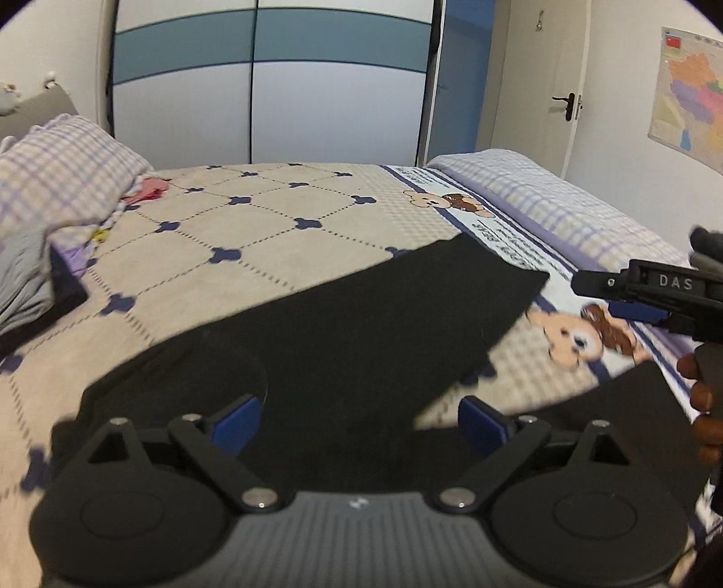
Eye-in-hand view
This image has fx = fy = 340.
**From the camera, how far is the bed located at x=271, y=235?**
I'd estimate 612mm.

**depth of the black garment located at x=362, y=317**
The depth is 407mm.

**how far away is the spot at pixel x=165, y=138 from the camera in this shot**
The depth is 1300mm.

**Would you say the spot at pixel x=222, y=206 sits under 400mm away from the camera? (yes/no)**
no

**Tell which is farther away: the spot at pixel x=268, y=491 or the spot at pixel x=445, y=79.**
The spot at pixel x=445, y=79 is deeper.

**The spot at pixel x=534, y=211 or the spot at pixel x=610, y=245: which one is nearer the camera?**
The spot at pixel x=610, y=245 is closer.

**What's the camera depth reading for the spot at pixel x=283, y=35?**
Maybe 1133mm.

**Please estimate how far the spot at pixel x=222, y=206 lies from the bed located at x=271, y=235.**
I'd say 223mm.

